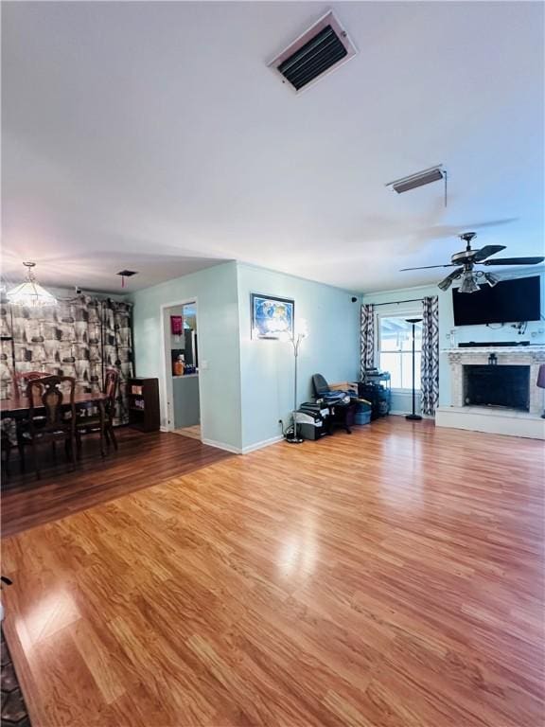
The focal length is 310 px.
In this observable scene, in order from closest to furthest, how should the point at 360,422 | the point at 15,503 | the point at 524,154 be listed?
1. the point at 524,154
2. the point at 15,503
3. the point at 360,422

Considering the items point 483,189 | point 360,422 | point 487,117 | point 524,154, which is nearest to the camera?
point 487,117

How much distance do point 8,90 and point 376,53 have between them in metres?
1.60

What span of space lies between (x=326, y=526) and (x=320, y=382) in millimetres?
3270

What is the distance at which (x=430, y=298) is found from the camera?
6062 mm

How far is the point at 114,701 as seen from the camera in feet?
4.08

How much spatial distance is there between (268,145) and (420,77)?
804mm

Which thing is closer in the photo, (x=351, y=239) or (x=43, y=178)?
(x=43, y=178)

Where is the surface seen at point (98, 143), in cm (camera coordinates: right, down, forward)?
(-98, -124, 174)

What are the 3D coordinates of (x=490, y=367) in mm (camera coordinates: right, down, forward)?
(3953, 77, 5582)

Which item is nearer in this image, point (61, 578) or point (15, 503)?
point (61, 578)

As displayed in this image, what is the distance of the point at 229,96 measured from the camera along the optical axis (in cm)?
143

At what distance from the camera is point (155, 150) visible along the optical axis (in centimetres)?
182

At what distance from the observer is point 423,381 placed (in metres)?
6.20

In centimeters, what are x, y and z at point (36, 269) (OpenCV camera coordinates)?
(-317, -126, 414)

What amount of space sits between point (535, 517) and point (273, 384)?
3.21 metres

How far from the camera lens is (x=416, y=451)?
4262 mm

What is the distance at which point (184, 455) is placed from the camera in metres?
4.22

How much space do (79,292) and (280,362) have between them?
383cm

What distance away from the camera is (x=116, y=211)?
8.54ft

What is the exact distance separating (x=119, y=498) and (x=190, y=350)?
3781 millimetres

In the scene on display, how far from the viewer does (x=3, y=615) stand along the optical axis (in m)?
1.69

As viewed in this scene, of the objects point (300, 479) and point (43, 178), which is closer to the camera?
point (43, 178)
